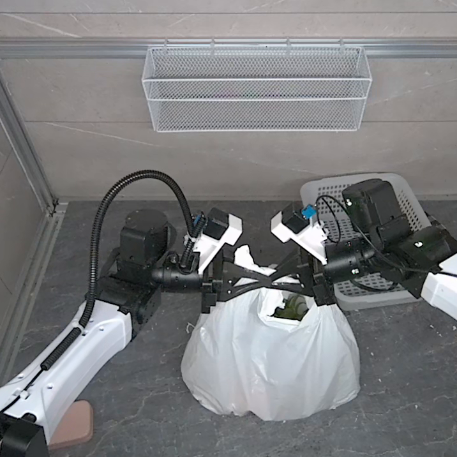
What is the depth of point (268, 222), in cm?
64.6
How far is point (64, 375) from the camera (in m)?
0.485
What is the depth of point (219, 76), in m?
0.999
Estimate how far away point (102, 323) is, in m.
0.553
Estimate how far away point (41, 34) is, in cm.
92.6
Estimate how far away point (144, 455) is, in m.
0.833
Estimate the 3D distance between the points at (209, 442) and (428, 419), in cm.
41.2
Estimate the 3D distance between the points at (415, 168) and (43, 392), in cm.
100.7
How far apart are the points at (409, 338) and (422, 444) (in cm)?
21.5
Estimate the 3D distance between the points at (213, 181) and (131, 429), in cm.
62.6
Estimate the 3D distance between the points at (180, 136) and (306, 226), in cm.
58.6
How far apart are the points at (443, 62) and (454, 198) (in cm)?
41.4
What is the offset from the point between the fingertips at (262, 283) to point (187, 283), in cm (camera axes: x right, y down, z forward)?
-10.9, -0.3, -4.4
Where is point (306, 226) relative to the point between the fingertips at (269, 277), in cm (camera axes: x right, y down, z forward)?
4.7, -7.6, -7.6
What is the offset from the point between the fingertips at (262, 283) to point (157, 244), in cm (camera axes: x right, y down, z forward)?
-14.6, -5.9, -7.5
